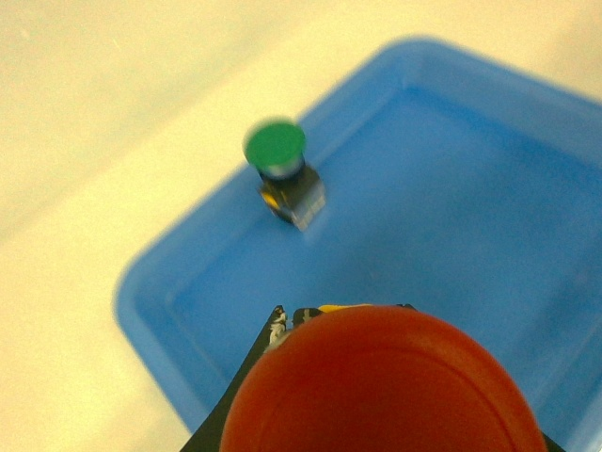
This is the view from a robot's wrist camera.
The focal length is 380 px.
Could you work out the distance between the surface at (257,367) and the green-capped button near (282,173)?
around 17.3cm
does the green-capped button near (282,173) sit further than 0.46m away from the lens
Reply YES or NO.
NO
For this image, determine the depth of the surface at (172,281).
around 26.4cm
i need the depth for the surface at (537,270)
around 23.4cm
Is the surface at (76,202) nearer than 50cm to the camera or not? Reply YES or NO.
YES
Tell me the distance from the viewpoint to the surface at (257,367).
around 6.5cm
